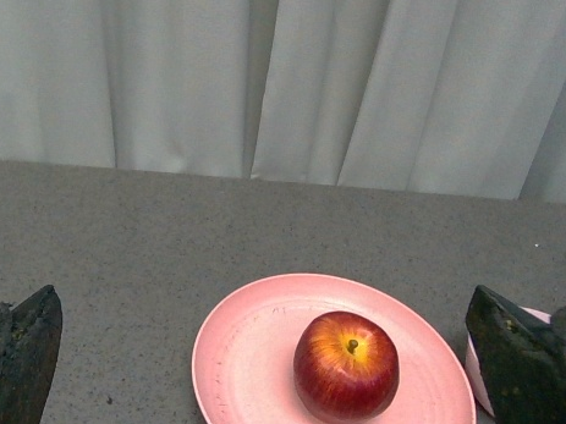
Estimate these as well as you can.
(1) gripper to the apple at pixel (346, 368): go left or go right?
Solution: right
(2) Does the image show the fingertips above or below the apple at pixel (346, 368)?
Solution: above
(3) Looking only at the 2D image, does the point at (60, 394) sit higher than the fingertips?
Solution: no
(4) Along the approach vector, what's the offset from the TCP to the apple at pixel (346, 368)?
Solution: approximately 6 in
